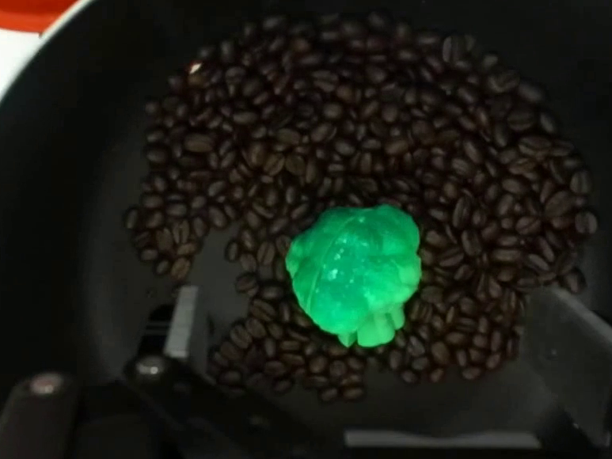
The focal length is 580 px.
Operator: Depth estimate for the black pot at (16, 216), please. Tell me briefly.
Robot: In camera coordinates, the black pot at (16, 216) has a depth of 0.197 m.
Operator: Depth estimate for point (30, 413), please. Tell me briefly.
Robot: In camera coordinates, point (30, 413) has a depth of 0.095 m.
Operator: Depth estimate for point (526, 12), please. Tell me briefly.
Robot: In camera coordinates, point (526, 12) has a depth of 0.191 m.
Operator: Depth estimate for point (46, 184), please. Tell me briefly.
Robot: In camera coordinates, point (46, 184) has a depth of 0.212 m.
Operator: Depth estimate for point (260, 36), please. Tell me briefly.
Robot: In camera coordinates, point (260, 36) has a depth of 0.239 m.
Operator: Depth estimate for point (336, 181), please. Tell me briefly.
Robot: In camera coordinates, point (336, 181) has a depth of 0.257 m.
